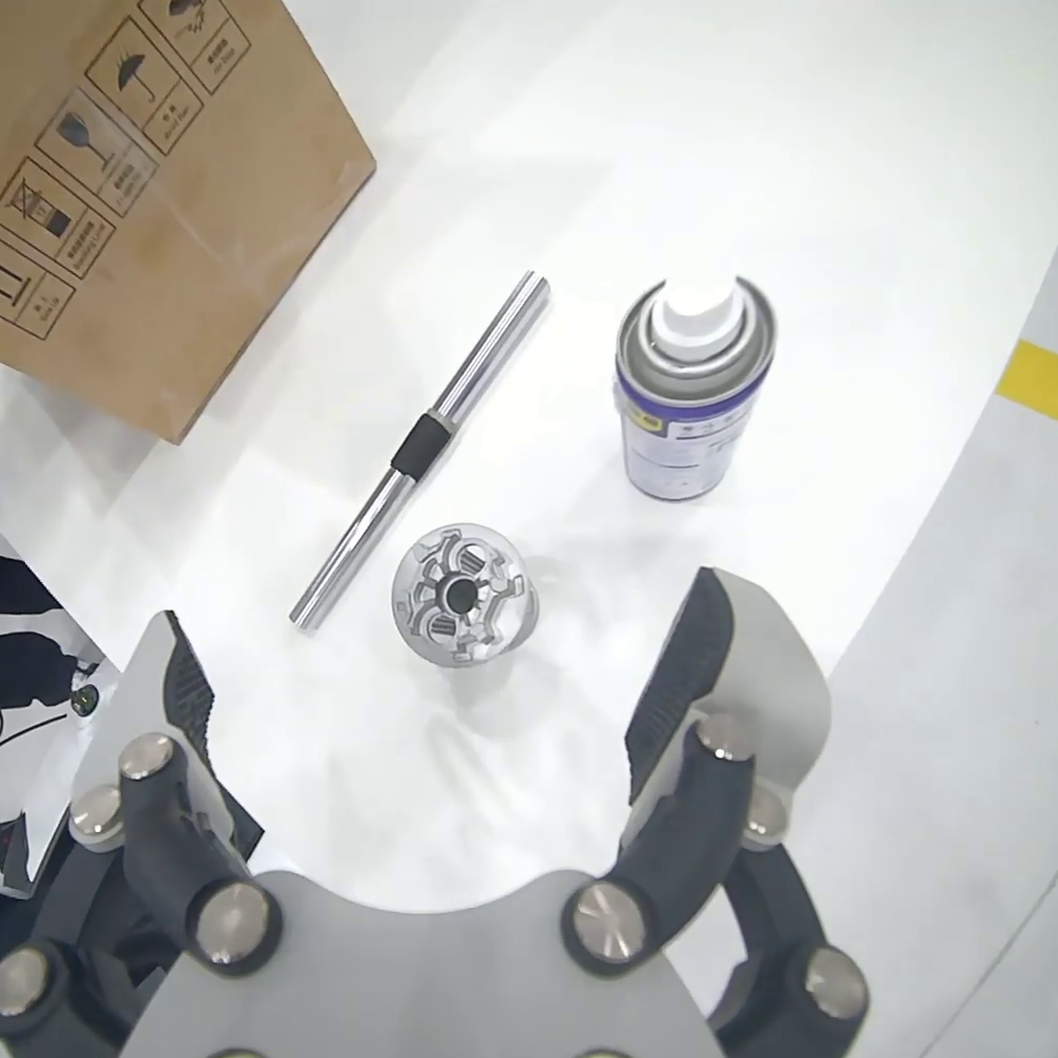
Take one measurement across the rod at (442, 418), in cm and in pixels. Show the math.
Real span ~ 23.0 cm
Opposite edges: (296, 625), (541, 278)
Apparent span = sqrt((541 - 296)**2 + (625 - 278)**2) = 425 px
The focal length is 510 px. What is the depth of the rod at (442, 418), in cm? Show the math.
Depth = focal length * real span / apparent span = 510 * 23.0 / 425 = 27.6 cm
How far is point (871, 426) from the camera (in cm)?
20.9
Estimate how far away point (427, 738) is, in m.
0.26
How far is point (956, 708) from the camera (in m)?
0.64
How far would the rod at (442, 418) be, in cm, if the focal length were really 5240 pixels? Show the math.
Depth = focal length * real span / apparent span = 5240 * 23.0 / 425 = 283.6 cm
